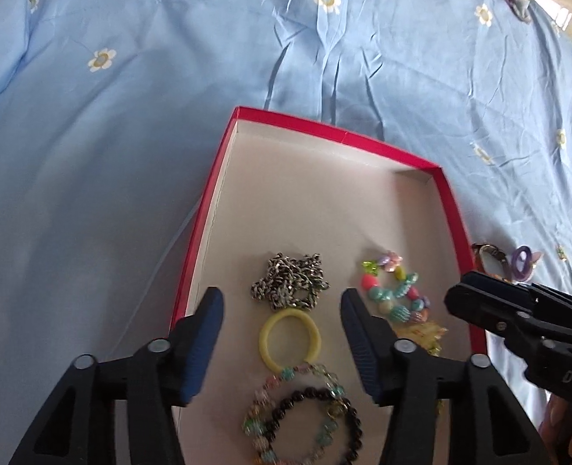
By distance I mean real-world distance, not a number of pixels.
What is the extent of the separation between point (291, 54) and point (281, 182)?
8.51 inches

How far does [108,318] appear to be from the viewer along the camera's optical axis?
0.129 m

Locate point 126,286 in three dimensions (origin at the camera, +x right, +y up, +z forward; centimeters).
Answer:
(-9.7, -3.3, 14.3)

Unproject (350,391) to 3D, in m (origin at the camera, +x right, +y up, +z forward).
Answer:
(0.039, -0.097, 0.141)

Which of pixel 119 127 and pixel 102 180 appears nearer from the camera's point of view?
pixel 102 180

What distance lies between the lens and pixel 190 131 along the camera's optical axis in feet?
0.763

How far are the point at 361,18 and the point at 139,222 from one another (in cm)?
38.5

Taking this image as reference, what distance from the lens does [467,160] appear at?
0.298 metres

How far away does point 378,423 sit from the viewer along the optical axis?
0.132 metres

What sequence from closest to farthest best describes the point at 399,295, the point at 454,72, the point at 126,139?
1. the point at 399,295
2. the point at 126,139
3. the point at 454,72

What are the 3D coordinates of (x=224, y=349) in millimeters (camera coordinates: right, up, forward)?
(-34, -65, 138)

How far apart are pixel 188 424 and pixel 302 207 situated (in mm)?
165

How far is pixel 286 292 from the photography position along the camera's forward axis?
16.1 centimetres

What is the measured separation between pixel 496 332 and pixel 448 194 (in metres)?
0.162

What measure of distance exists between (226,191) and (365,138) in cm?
13.2

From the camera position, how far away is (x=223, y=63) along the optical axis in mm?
290

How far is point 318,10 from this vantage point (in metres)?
0.266

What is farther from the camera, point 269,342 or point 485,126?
point 485,126

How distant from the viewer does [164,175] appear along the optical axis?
0.644 ft

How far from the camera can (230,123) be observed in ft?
0.615

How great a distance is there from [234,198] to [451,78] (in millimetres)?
413

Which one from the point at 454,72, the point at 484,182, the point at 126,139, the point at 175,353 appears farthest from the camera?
the point at 454,72

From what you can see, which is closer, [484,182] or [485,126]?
[484,182]
